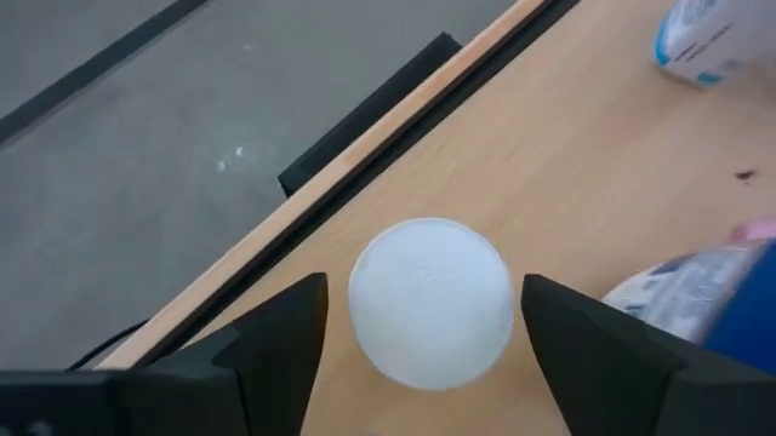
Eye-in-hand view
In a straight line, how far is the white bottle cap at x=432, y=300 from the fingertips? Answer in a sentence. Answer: Distance is 0.006 metres.
